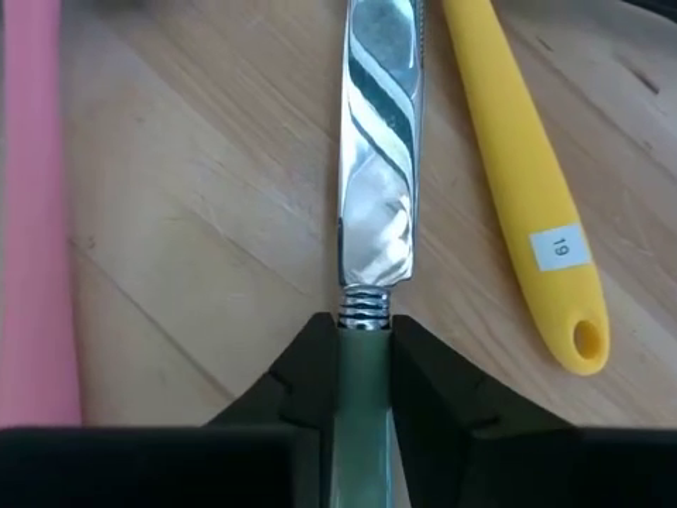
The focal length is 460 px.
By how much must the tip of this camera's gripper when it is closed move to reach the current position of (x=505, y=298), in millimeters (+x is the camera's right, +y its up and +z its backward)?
(33, 8, 0)

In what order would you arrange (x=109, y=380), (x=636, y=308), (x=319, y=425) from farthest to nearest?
(x=636, y=308)
(x=109, y=380)
(x=319, y=425)

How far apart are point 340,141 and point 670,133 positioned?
88 mm

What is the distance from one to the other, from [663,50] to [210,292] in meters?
0.131

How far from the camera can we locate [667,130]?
0.398 ft

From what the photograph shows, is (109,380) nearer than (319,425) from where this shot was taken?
No

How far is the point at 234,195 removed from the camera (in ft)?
0.332

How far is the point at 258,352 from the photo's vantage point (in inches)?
3.90

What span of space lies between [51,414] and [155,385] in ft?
0.068

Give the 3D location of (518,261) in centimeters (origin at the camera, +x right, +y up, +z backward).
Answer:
(3.9, -0.2, -10.2)

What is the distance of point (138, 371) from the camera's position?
3.72 inches

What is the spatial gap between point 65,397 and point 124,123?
5.9 centimetres

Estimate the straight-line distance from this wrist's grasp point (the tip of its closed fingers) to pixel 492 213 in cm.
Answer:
4.2

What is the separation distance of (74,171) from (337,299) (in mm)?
63

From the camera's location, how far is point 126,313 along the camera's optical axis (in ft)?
0.312

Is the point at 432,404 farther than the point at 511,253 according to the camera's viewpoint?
No

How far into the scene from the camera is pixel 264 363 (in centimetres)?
9.9

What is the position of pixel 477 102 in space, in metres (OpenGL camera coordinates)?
(0.031, 0.034, -0.104)

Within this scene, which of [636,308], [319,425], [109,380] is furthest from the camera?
[636,308]

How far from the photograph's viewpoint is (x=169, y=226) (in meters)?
0.098

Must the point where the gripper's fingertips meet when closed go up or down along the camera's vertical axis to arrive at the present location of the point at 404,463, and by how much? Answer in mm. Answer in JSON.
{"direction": "down", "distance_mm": 21}

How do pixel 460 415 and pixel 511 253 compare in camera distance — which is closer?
pixel 460 415

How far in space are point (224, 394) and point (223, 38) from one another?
79 millimetres

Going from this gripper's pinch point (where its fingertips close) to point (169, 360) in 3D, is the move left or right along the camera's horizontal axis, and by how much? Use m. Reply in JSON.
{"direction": "left", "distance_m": 0.042}

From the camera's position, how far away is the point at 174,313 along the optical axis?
0.318 feet

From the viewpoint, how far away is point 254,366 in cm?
9.9

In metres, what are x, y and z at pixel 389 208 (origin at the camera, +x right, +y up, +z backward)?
(0.011, 0.010, -0.100)
